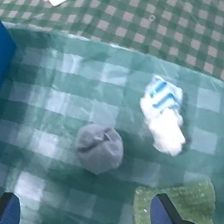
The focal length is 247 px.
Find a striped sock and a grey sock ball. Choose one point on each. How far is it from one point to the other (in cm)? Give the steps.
Striped sock: pixel (165, 119), depth ≈ 27.3 cm
Grey sock ball: pixel (100, 148), depth ≈ 27.2 cm
Gap across the image ≈ 8.2 cm
Depth gap = 27.3 - 27.2 = 0.1 cm
Distance = √(gap across the image² + depth gap²) = √(8.2² + 0.1²) = 8.2 cm
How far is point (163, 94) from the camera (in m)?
0.27
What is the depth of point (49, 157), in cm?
32.0
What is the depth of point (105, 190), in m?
0.30
